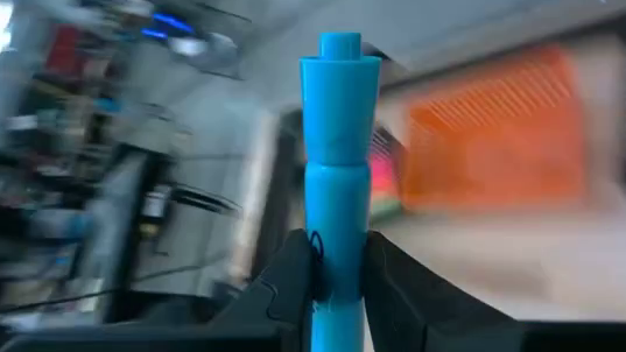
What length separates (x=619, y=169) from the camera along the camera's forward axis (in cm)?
29.4

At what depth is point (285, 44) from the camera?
8.825 feet

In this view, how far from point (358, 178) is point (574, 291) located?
0.971 ft

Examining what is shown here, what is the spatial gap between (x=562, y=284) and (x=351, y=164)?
0.300 metres

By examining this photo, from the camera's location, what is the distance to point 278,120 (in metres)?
0.678

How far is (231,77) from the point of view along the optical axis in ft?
10.672

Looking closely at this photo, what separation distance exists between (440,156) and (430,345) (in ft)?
1.250

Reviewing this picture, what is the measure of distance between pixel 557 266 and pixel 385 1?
76.22 inches

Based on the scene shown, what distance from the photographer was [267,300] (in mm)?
67

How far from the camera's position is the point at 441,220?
399mm

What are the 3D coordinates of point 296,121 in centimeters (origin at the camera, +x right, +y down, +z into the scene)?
(-2.8, -9.1, 63.8)

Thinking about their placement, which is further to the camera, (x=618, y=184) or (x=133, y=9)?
(x=133, y=9)

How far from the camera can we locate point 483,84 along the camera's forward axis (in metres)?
0.345

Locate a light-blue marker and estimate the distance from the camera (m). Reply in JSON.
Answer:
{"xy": [340, 177], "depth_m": 0.085}

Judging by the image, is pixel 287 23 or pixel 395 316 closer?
pixel 395 316

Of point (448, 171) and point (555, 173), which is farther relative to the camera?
point (448, 171)

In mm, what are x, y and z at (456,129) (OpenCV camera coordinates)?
(153, -49, 412)

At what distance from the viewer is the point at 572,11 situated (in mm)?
341
